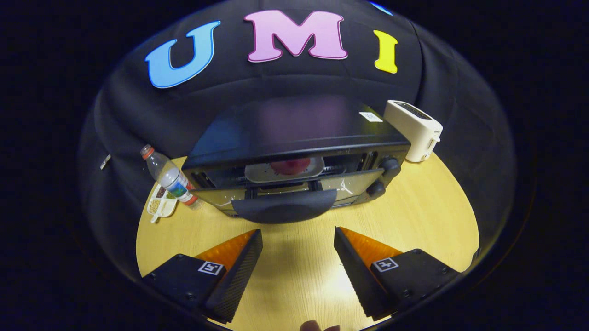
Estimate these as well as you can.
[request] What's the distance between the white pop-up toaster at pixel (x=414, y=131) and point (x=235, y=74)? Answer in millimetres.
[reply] Just about 672 mm.
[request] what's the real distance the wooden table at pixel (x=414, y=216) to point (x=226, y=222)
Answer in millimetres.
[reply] Around 425 mm.
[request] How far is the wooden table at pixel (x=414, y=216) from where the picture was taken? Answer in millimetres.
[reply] I'd estimate 247 mm.
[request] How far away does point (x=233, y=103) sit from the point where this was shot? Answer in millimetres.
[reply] 520 mm, roughly.
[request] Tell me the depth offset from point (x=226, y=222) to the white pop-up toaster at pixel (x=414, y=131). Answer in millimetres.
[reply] by 66 mm
